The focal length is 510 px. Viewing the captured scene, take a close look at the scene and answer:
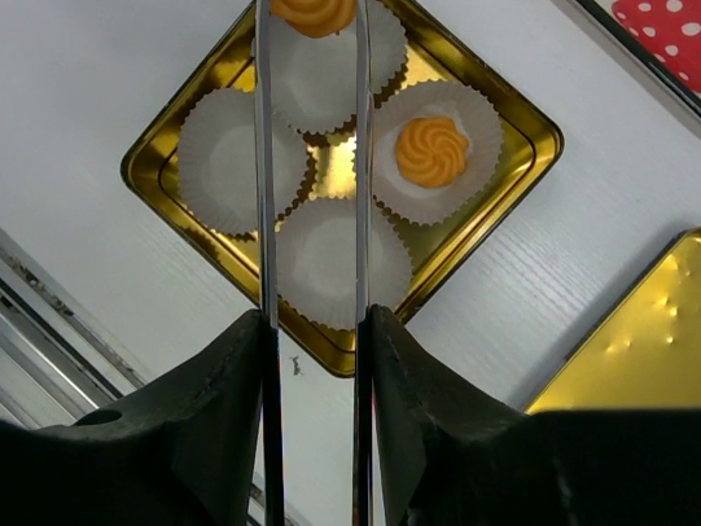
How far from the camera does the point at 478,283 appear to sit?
31.1cm

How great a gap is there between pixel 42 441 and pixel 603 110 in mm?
326

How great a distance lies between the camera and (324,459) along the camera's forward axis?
329mm

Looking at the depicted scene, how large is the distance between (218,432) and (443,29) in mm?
236

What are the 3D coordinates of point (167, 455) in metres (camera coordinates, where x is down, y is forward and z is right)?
(0.022, 0.058, -0.021)

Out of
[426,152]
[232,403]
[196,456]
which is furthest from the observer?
[426,152]

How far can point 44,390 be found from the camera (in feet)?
1.112

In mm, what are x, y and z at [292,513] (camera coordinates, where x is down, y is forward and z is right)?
(163, 333, -38)

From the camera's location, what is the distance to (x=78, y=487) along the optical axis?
45mm

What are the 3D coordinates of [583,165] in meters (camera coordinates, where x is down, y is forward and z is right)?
(-0.057, 0.301, 0.136)

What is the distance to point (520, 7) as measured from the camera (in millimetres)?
295

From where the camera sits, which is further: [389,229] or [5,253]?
[5,253]

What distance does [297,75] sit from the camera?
297 mm

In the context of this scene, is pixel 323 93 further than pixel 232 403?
Yes

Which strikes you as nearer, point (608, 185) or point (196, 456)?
point (196, 456)

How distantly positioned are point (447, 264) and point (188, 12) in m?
0.220

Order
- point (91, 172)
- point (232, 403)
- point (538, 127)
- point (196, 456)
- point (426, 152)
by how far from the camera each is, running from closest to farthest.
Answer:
point (196, 456), point (232, 403), point (538, 127), point (426, 152), point (91, 172)

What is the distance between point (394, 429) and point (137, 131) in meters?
0.299

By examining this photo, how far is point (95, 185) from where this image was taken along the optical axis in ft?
1.060

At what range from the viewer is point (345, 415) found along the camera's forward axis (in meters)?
0.325

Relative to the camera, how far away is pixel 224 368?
9.6 centimetres

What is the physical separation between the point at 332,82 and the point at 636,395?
0.259 m

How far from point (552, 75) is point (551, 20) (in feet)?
0.104
